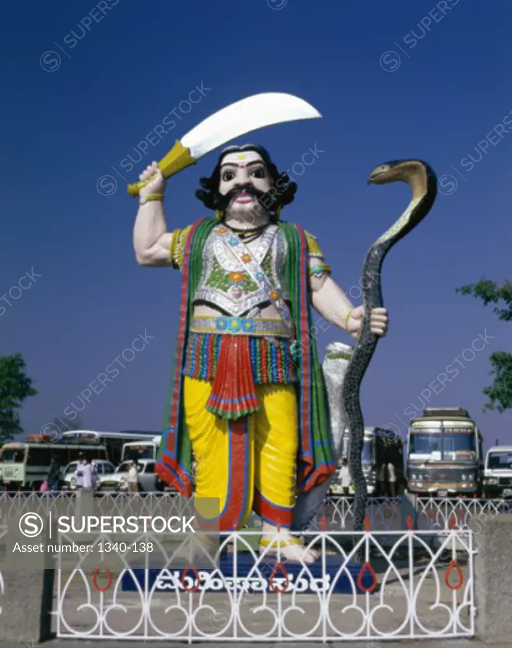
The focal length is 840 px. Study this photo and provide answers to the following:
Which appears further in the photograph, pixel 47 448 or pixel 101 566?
pixel 47 448

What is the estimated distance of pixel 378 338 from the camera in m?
7.01

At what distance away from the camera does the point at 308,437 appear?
7.12 metres

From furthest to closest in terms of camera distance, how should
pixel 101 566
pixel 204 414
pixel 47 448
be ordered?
1. pixel 47 448
2. pixel 204 414
3. pixel 101 566

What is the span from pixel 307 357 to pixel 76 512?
549cm

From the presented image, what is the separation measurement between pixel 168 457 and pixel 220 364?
3.17 feet

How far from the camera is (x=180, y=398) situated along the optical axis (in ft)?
23.7

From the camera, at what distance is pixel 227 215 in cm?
748

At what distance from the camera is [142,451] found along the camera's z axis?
27.4 m

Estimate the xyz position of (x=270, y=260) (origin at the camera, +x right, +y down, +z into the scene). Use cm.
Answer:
(13, -55, 722)

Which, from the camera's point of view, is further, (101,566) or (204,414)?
(204,414)

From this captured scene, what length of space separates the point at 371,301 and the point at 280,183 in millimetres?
1420

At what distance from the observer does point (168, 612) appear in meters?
5.65

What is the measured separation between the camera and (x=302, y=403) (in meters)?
7.15

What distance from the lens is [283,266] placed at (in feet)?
24.0

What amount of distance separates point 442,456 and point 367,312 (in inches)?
536

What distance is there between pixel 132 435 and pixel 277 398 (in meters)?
24.9

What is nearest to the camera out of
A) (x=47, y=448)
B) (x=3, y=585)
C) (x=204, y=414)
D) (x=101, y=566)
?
(x=3, y=585)

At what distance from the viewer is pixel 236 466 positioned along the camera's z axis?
6789 mm

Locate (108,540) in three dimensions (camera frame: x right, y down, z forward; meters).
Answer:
(-0.98, 1.43, 5.53)

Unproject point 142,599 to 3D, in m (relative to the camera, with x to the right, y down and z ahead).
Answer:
(-0.66, 1.61, 4.87)

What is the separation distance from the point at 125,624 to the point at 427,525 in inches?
284
